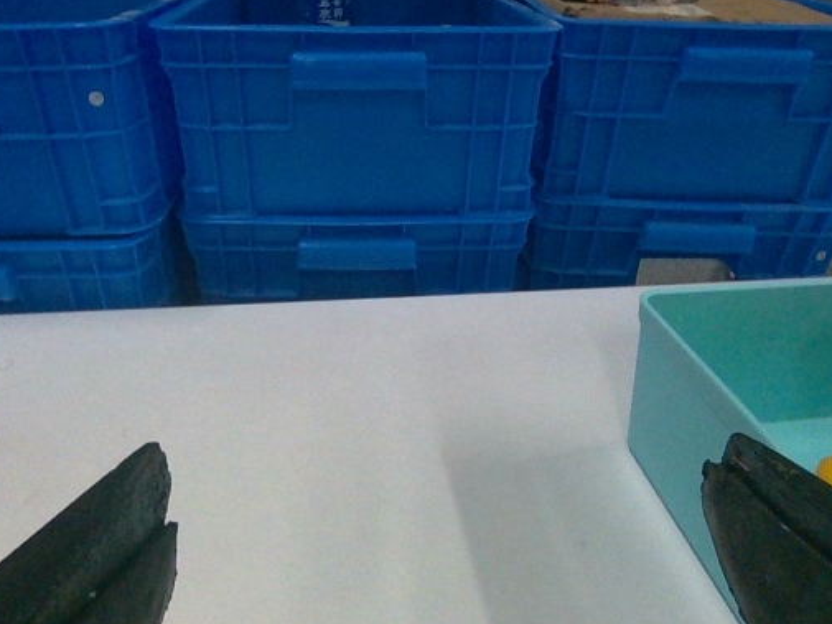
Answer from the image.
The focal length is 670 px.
Lateral offset direction of the shallow light turquoise plastic box @ x=785, y=363 relative to the TCP: left or right? Reply in plain English.
Should be right.
How far does the hand need to go straight ahead to be even with the shallow light turquoise plastic box @ x=785, y=363? Reply in plain English.
9.7 in or so.
